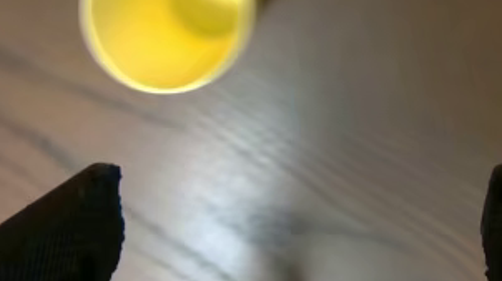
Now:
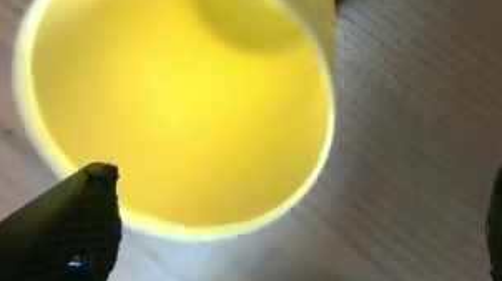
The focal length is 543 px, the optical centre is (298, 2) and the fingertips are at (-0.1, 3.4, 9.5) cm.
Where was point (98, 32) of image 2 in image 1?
[124, 9]
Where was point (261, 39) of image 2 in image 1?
[217, 26]
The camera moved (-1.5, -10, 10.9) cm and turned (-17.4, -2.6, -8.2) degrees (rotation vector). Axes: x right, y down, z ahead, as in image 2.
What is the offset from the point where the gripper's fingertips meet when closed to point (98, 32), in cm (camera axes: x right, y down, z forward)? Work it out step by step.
Same point in image 1: (124, 9)
Lens distortion: small
Corrected for the turn = (124, 9) rotated by (17.4, 2.6, 8.2) degrees = (156, -184)
Shift in y = -184 − 32 = -216 px
Pixels from centre = -184 − 2 = -186 px
Depth = (focal length × move down − pixels from centre × move ahead) / shift = (543 × (-10) − (-186) × 10.9) / (-216) = (-5430 − (-2027.4)) / (-216) = -3402.6 / (-216) = 15.8 cm
Right of the camera = (x − centre x) × depth / focal length = (98 − 298) × 15.8 / 543 = -5.8 cm
Down from the camera = (y − centre y) × depth / focal length = (32 − 2) × 15.8 / 543 = 0.9 cm
From the fingertips = (right, down, depth) − fingertips = (-5.8, 0.9, 15.8) − (-0.1, 3.4, 9.5) = (-5.7, -2.5, 6.3) cm
Between the fingers? no
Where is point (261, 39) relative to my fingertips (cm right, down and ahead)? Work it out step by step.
Same point in image 1: (217, 26)
Lens distortion: small
Corrected for the turn = (217, 26) rotated by (17.4, 2.6, 8.2) degrees = (249, -152)
Shift in y = -152 − 39 = -191 px
Pixels from centre = -152 − 2 = -154 px
Depth = (focal length × move down − pixels from centre × move ahead) / shift = (543 × (-10) − (-154) × 10.9) / (-191) = (-5430 − (-1678.6)) / (-191) = -3751.4 / (-191) = 19.6 cm
Right of the camera = (x − centre x) × depth / focal length = (261 − 298) × 19.6 / 543 = -1.3 cm
Down from the camera = (y − centre y) × depth / focal length = (39 − 2) × 19.6 / 543 = 1.3 cm
From the fingertips = (right, down, depth) − fingertips = (-1.3, 1.3, 19.6) − (-0.1, 3.4, 9.5) = (-1.2, -2.1, 10.1) cm
Between the fingers? no
